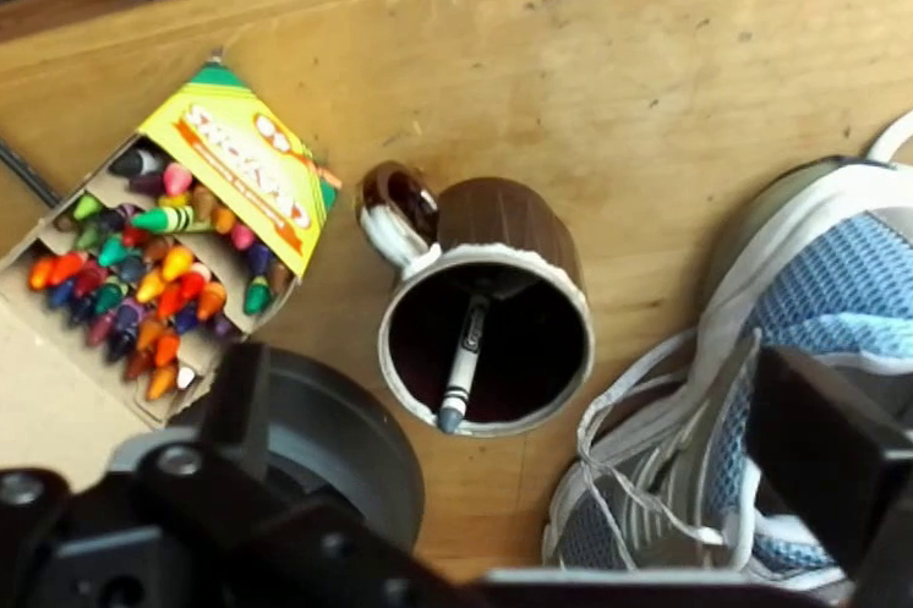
The straight-line distance between the grey-tipped crayon at (465, 355) and the crayon box at (251, 153) is 107 millimetres.
From the look of it, the grey-tipped crayon is 320 millimetres from the camera.
The width of the brown mug is 72 millimetres.
The estimated distance from the brown mug at (508, 214) to the blue-and-grey running shoe at (843, 275) is 109 millimetres.
